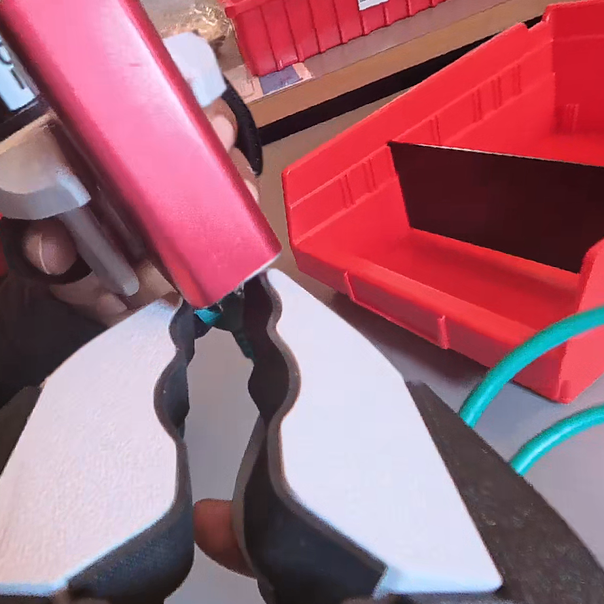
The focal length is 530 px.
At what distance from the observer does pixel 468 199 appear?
1.254ft

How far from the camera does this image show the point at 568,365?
0.26 meters

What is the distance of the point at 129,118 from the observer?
95 millimetres

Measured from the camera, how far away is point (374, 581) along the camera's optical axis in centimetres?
6.4

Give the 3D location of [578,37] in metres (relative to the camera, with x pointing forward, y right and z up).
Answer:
(0.465, 0.210, 0.206)

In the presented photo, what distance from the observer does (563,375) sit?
10.20 inches

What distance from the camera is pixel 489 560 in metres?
0.07

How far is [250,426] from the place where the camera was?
33.3 cm

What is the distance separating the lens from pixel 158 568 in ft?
0.22

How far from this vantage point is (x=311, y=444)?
0.269ft

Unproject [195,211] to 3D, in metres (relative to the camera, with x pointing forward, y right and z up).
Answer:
(0.104, -0.022, 0.018)

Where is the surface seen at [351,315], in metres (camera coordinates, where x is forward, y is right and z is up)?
(0.395, 0.032, -0.011)
